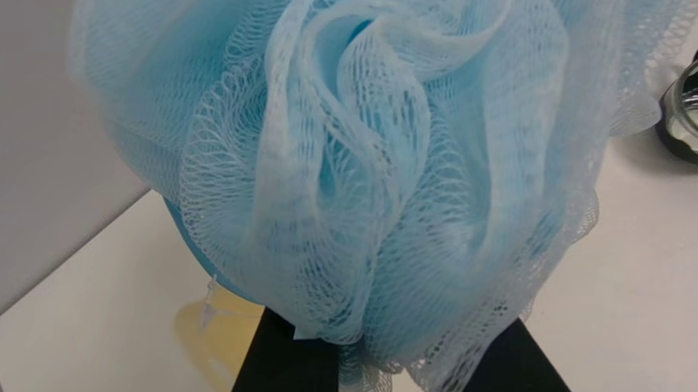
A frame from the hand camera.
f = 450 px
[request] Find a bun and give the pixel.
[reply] I can't tell, because I don't see any bun.
